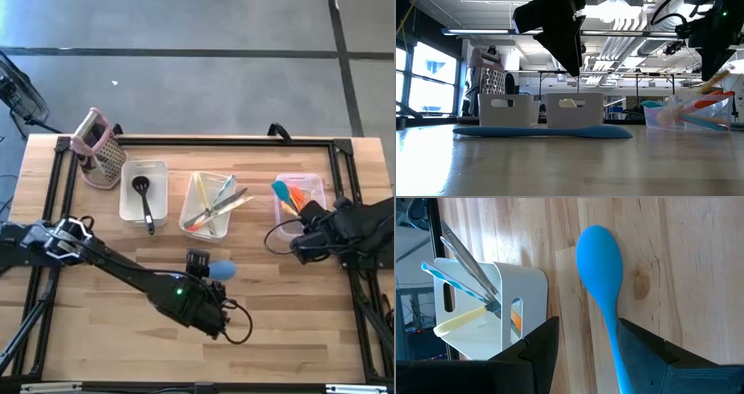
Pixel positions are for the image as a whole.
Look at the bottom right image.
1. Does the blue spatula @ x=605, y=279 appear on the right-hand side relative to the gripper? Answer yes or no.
yes
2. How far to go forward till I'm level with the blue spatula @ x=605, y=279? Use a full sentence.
The forward distance from the fingertips along the tool axis to the blue spatula @ x=605, y=279 is 94 mm.
